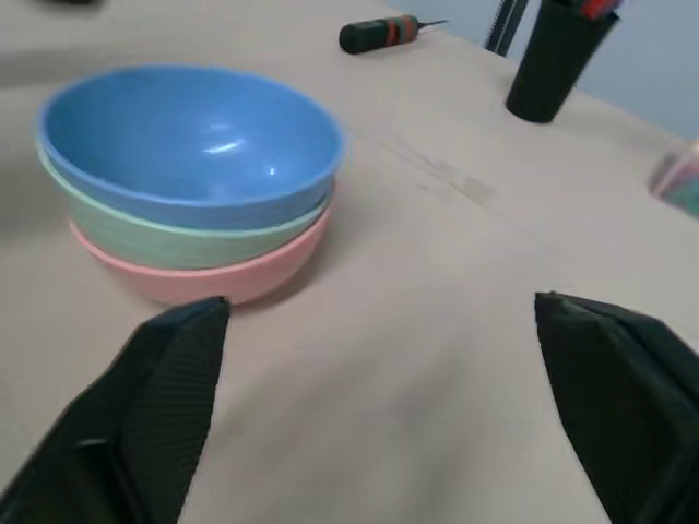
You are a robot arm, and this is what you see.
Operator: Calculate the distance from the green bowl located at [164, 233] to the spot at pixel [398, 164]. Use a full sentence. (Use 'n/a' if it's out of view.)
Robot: The green bowl located at [164, 233] and the spot at pixel [398, 164] sit about 10.1 inches from each other.
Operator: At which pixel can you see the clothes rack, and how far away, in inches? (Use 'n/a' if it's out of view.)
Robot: n/a
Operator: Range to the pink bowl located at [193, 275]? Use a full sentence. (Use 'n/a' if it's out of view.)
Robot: The camera sees the pink bowl located at [193, 275] at a depth of 7.6 inches.
